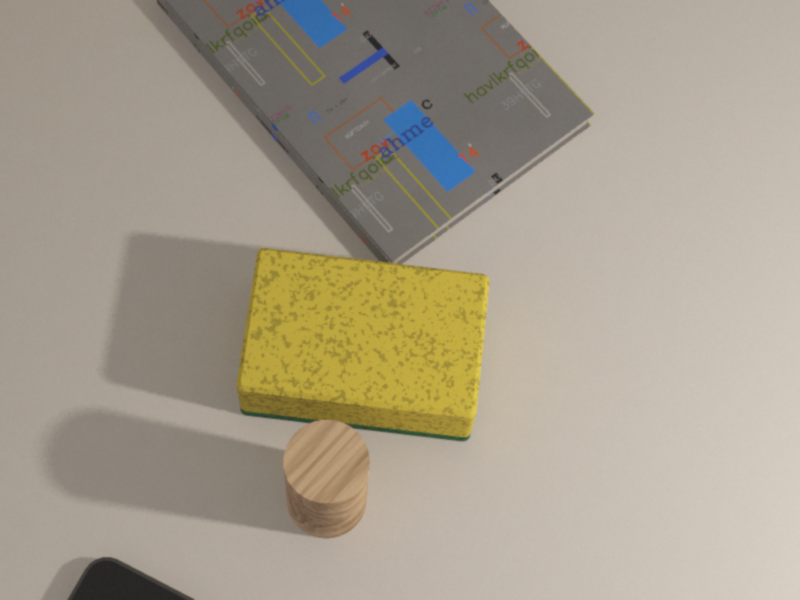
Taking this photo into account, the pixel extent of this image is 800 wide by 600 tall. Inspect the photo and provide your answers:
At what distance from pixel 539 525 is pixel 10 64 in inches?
13.75

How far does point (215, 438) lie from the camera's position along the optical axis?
30.81 inches

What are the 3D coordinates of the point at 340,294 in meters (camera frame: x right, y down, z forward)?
(-0.027, -0.002, 0.769)

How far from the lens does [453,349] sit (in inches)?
29.99

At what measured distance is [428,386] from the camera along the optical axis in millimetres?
755

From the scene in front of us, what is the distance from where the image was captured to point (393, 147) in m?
0.827

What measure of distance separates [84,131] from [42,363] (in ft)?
0.401

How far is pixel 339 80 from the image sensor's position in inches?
33.03

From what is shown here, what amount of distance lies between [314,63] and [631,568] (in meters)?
0.291

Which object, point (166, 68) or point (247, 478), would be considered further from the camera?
point (166, 68)

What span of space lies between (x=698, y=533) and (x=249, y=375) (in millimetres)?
217

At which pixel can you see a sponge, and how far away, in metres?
[363,344], 0.761 metres

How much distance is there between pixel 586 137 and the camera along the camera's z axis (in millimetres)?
848

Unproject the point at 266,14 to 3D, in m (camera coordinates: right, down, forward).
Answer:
(-0.067, -0.144, 0.851)

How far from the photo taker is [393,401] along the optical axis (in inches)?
29.59

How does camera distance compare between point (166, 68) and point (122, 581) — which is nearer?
point (122, 581)

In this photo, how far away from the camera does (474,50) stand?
2.783 ft
